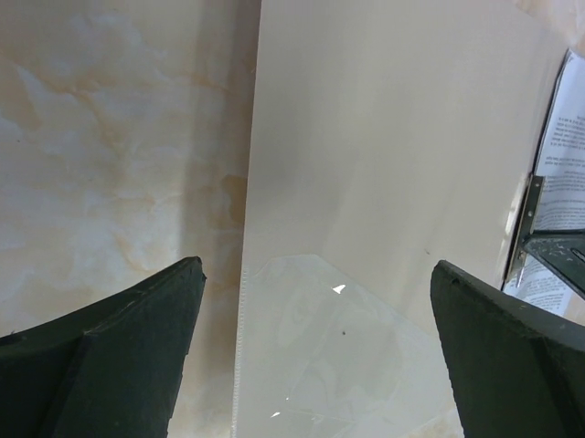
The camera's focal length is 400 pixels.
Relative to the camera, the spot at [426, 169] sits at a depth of 276 mm.
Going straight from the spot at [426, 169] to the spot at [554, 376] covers 221 mm.
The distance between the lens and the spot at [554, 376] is 69 mm.
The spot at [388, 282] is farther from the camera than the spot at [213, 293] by 71 mm.
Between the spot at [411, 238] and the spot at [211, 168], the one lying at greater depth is the spot at [411, 238].
